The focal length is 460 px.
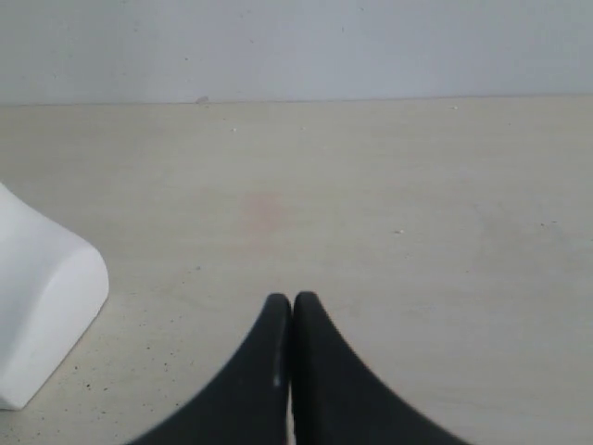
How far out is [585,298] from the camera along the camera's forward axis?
1.108 feet

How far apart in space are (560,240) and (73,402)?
1.284 ft

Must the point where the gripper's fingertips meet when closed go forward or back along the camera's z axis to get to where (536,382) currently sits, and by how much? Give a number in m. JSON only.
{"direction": "forward", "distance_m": 0.167}

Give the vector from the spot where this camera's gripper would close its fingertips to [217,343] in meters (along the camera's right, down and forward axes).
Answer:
(-0.055, 0.071, 0.209)

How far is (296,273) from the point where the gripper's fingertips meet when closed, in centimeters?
26.2

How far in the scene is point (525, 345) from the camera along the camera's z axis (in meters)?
0.31

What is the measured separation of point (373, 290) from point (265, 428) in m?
0.31

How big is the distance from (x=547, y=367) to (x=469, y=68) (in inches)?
16.72

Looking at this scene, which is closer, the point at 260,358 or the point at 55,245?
the point at 260,358

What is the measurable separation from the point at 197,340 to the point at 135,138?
35.9 centimetres

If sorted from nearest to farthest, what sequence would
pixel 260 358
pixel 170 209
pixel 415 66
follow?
pixel 260 358
pixel 170 209
pixel 415 66

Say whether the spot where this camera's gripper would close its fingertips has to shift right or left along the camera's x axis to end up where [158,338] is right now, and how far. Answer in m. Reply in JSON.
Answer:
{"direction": "left", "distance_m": 0.099}

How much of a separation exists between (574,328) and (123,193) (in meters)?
0.43

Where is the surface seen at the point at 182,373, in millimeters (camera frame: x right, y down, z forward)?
(-76, 117, 311)

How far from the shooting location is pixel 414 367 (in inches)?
11.88

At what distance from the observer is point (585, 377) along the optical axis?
287mm

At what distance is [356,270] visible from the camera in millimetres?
379

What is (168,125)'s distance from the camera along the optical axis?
2.071 ft

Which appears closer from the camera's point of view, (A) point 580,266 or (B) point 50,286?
(B) point 50,286

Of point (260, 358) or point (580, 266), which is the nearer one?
point (260, 358)

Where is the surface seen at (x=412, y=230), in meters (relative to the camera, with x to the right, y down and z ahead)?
(0.107, 0.027, 0.416)

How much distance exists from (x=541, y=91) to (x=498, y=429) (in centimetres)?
49.5

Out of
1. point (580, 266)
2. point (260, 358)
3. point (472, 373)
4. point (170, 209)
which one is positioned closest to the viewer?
point (260, 358)

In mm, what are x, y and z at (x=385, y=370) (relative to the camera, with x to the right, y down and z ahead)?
(60, 112, 302)

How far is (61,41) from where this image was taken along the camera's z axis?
0.64 m

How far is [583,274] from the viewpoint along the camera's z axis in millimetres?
357

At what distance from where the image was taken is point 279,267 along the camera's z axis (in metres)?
0.39
